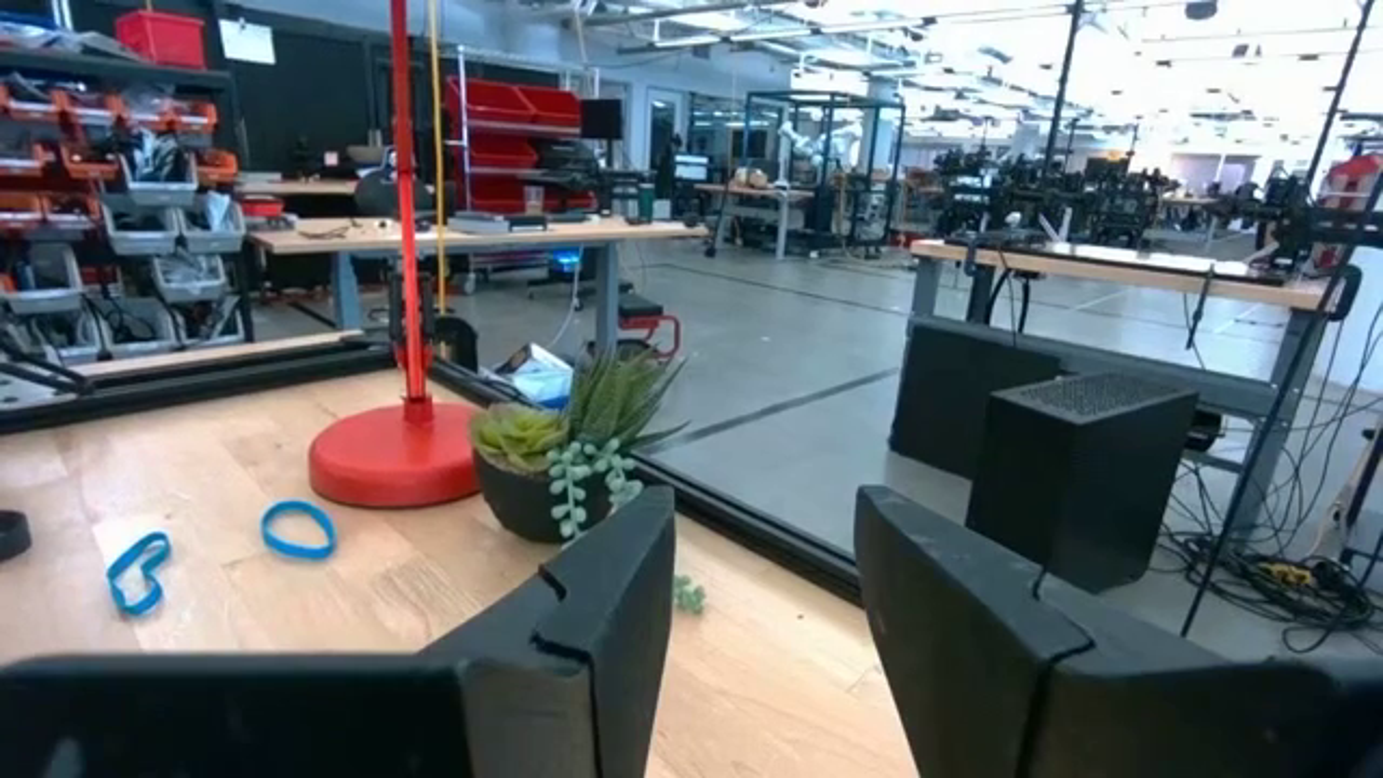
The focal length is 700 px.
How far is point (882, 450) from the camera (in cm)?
273.3
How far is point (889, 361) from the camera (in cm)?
384.6
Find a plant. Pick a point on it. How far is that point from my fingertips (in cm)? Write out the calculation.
Where the fingertips would meet: at (762, 511), depth ~ 10.9 cm
Plant: at (515, 431), depth ~ 43.3 cm
Ahead = object depth - fingertip depth = 43.3 - 10.9 = 32.4 cm
Right of the fingertips ~ -12.2 cm
Down from the fingertips ~ 0.6 cm
Distance = sqrt(ahead**2 + right**2 + down**2) = sqrt(32.4**2 + (-12.2)**2 + 0.6**2) = 34.6 cm
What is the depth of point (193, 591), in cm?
38.3
